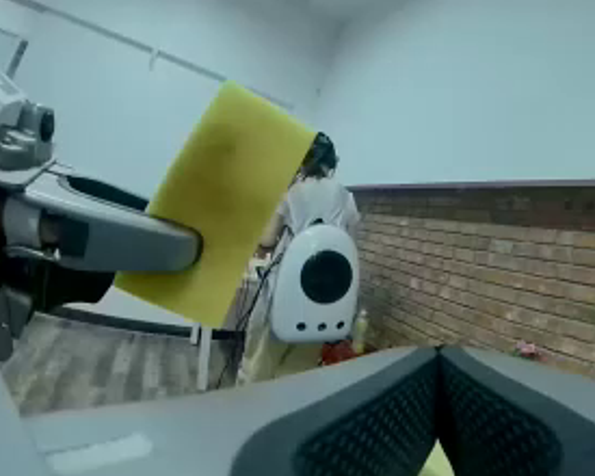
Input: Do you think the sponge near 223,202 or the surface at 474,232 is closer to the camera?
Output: The sponge near 223,202, it seems.
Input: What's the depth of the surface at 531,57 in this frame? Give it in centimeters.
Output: It's roughly 87.3 cm from the lens.
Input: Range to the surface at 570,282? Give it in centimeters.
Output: 78.6 cm, roughly.
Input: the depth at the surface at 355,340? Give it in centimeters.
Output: I'd say 173.8 cm.
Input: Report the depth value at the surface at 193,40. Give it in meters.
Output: The surface at 193,40 sits about 2.633 m away.
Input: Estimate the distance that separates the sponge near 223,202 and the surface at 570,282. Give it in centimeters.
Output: Roughly 106.4 cm in a straight line.
